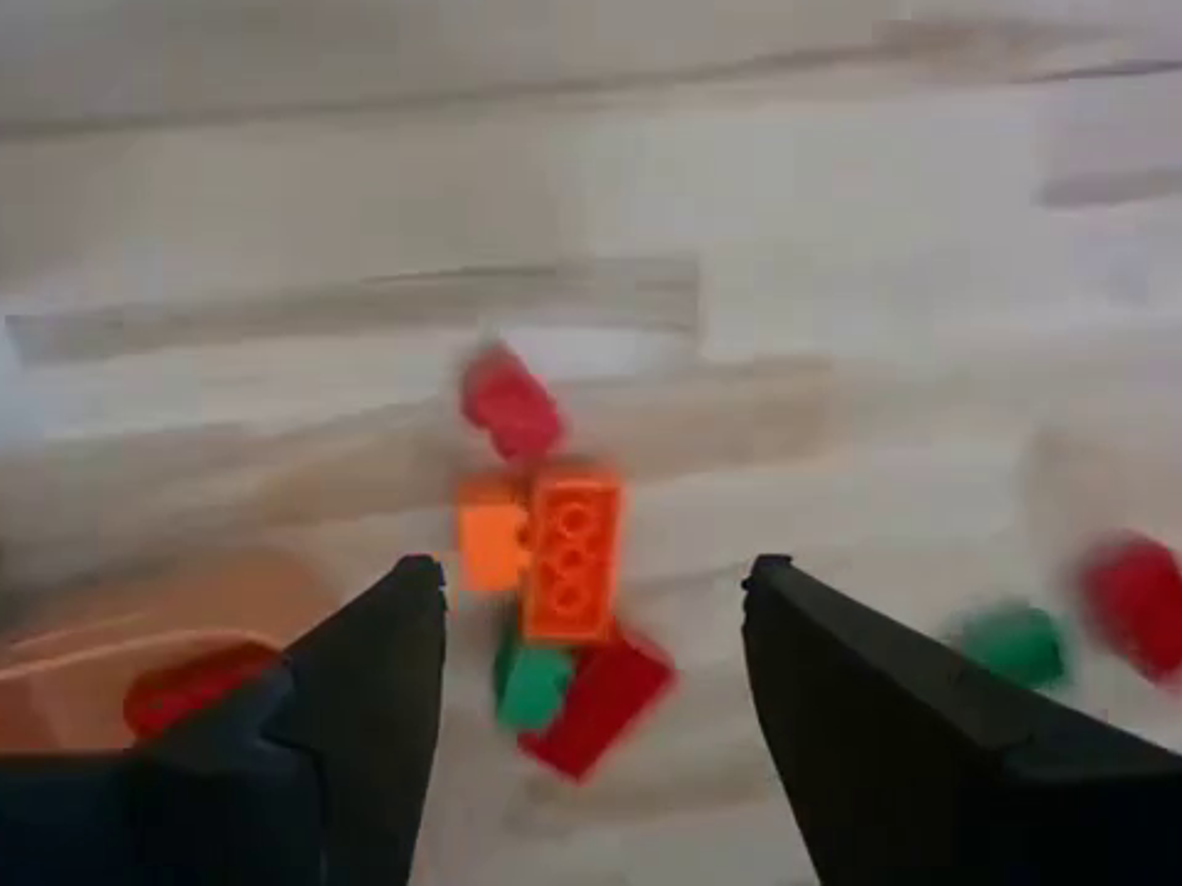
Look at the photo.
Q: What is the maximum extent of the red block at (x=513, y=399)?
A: 44 mm
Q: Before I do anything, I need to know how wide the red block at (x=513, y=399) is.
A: 28 mm
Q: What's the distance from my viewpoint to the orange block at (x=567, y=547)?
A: 289 mm
